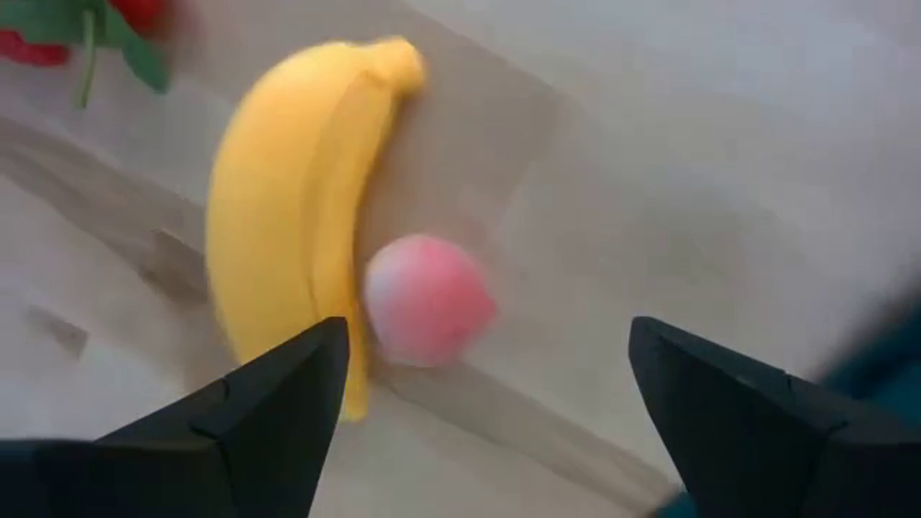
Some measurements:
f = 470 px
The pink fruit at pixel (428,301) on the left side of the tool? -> Yes
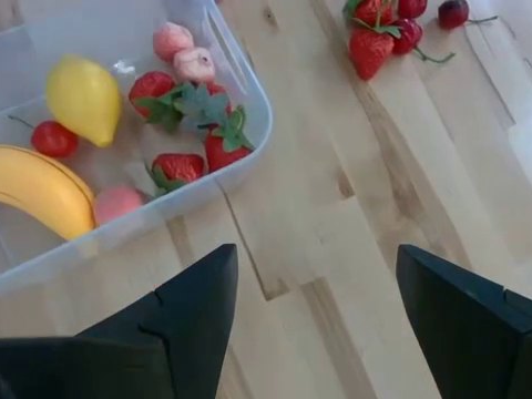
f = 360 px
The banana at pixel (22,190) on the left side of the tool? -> Yes
